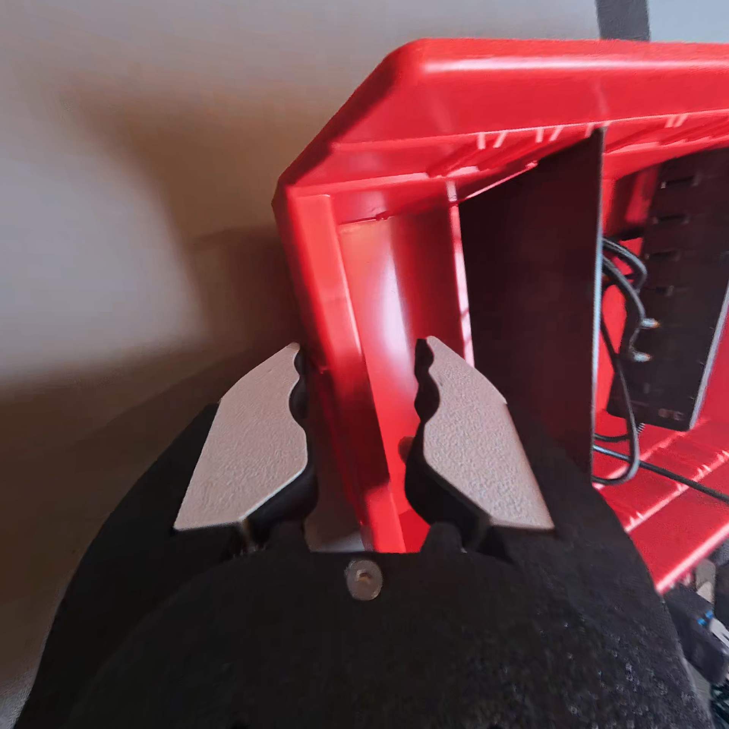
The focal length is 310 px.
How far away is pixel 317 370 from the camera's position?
0.426 ft

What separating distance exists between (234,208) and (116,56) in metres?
0.059

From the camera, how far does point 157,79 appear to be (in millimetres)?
117

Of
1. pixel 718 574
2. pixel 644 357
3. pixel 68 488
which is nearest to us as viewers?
pixel 68 488

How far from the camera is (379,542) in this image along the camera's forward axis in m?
0.141

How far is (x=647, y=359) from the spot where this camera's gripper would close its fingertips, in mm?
197

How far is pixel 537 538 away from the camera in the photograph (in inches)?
2.32

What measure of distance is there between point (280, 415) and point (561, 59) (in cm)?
10.3

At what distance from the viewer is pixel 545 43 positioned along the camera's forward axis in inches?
2.38

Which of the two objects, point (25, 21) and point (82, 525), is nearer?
point (25, 21)

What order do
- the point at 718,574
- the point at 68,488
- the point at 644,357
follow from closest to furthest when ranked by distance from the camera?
the point at 68,488, the point at 644,357, the point at 718,574

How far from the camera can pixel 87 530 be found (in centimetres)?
14.2

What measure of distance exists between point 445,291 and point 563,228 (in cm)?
6.8

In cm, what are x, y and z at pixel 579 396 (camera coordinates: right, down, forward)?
(9.5, 1.4, 13.5)

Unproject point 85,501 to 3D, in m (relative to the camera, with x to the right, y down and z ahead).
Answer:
(-0.127, 0.062, 0.139)

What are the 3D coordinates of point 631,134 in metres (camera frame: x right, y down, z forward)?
(0.104, -0.089, 0.119)

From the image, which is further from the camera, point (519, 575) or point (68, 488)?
point (68, 488)

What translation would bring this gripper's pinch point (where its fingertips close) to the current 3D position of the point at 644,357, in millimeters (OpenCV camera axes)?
(181, 4, 53)

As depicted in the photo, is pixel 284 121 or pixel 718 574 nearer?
pixel 284 121

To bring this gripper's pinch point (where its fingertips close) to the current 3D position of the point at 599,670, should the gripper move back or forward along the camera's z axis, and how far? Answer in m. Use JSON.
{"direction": "back", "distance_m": 0.103}

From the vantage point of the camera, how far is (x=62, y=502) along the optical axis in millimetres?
135

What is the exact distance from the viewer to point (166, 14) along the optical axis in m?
0.114

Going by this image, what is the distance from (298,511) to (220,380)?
98mm

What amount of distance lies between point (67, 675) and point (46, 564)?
147 mm

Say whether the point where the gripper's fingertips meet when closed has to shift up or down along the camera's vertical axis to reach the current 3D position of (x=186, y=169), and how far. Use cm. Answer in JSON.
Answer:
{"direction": "up", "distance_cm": 7.2}

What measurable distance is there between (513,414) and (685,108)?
0.400 feet

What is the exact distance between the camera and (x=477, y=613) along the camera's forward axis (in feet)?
0.150
